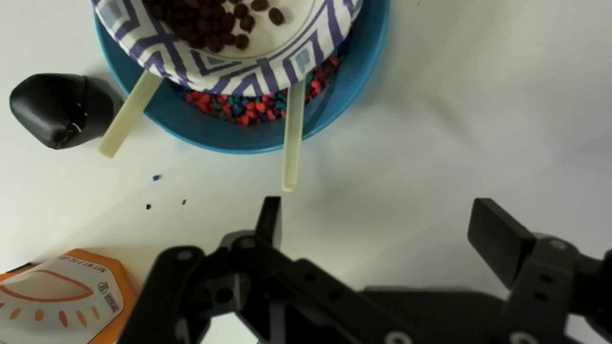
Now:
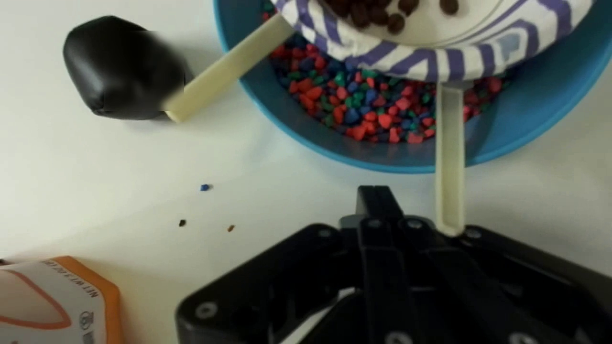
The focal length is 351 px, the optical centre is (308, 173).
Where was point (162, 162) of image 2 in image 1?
[118, 167]
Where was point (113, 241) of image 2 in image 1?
[104, 231]
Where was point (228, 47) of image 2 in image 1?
[127, 89]
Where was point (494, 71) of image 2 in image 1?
[298, 80]
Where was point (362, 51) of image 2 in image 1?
[210, 87]
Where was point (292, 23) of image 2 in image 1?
[159, 75]
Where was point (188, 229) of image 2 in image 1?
[153, 210]
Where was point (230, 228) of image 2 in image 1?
[183, 202]
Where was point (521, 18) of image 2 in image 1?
[316, 30]
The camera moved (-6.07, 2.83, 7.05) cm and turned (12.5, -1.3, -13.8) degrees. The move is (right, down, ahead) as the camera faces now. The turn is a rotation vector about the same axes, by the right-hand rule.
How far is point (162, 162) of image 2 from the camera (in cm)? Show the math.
Match in image 1: (118, 167)
Lens distortion: small
With the camera's turn undone = (118, 167) rotated by (-12.5, 1.3, 13.8) degrees = (125, 199)
Disparity in x = 125 − 162 = -37 px
Pixels from centre = 125 − 308 = -183 px
Depth = (focal length × move right − pixels from centre × move ahead) ÷ disparity = (351 × (-6.07) − (-183) × 7.05) ÷ (-37) = (-2130.57 − (-1290.15)) ÷ (-37) = -840.42 ÷ (-37) = 22.7 cm
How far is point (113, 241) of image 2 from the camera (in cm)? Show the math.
Match in image 1: (104, 231)
Lens distortion: small
With the camera's turn undone = (104, 231) rotated by (-12.5, 1.3, 13.8) degrees = (88, 259)
Disparity in x = 88 − 113 = -25 px
Pixels from centre = 88 − 308 = -220 px
Depth = (focal length × move right − pixels from centre × move ahead) ÷ disparity = (351 × (-6.07) − (-220) × 7.05) ÷ (-25) = (-2130.57 − (-1551)) ÷ (-25) = -579.57 ÷ (-25) = 23.2 cm
